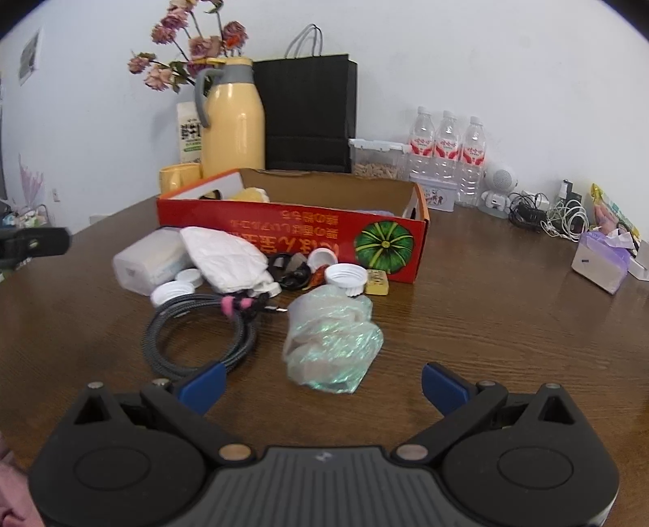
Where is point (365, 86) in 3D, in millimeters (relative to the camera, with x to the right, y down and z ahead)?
(99, -504, 613)

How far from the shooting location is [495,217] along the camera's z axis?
611 mm

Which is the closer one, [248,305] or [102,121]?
[248,305]

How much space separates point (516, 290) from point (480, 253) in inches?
4.18

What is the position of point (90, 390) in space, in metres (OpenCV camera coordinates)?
(-0.073, 0.031, 0.069)

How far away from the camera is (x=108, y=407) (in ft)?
0.209

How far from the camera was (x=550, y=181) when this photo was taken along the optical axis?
22.89 inches

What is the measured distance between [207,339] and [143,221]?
1.289ft

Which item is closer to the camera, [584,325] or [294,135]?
[584,325]

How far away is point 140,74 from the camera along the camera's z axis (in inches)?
27.63

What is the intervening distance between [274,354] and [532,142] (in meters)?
0.774

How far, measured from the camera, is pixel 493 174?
0.583 meters

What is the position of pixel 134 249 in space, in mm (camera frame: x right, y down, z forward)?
(-204, -46, 275)

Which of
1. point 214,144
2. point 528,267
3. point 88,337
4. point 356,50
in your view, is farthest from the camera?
point 356,50

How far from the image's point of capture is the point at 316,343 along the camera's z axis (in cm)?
17.6

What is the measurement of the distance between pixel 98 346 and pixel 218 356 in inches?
4.58

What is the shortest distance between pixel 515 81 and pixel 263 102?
0.626m

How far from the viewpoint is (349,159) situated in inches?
24.82

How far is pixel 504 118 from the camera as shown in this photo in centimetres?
55.1

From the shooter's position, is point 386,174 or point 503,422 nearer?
point 503,422

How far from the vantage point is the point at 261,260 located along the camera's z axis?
0.985 ft

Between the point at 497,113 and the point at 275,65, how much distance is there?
1.790 ft

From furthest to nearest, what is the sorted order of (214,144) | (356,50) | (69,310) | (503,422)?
(356,50) → (214,144) → (69,310) → (503,422)
